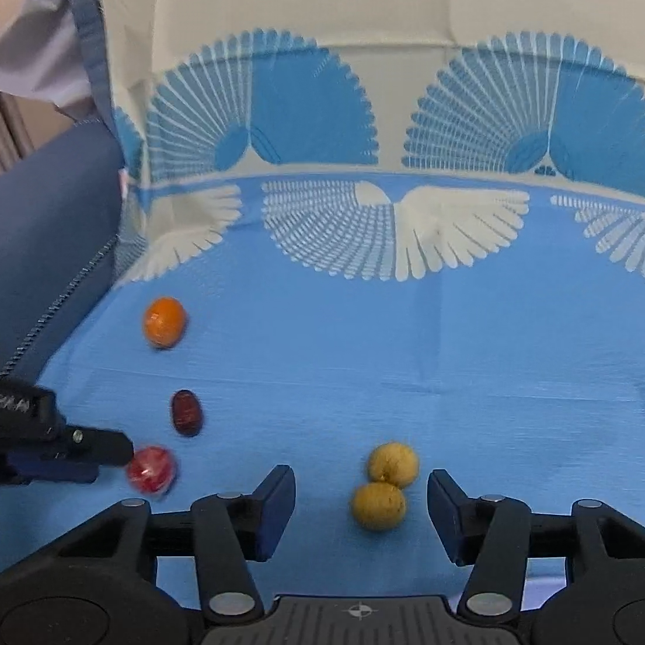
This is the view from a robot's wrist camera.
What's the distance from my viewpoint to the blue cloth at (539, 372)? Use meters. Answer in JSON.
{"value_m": 0.271}

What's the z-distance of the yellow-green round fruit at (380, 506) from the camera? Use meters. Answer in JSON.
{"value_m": 0.216}

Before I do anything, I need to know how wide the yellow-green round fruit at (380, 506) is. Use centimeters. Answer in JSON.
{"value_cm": 3.0}

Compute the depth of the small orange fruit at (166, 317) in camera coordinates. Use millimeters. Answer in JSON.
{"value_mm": 322}

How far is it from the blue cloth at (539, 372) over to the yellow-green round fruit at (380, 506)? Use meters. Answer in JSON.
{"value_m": 0.139}

